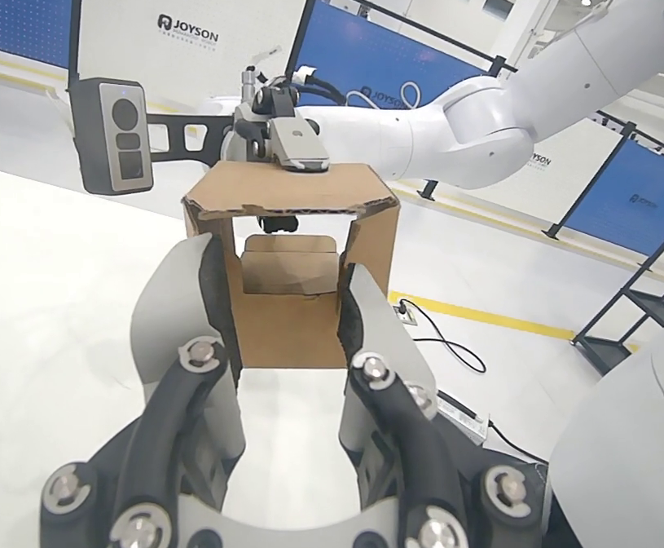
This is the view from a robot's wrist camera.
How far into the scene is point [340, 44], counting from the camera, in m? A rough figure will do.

2.7 m.

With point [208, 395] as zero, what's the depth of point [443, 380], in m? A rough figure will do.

1.5 m.

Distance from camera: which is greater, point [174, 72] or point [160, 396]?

Point [174, 72].

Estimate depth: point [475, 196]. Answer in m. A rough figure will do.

3.8 m.

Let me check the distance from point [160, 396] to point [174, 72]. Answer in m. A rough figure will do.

3.1 m.

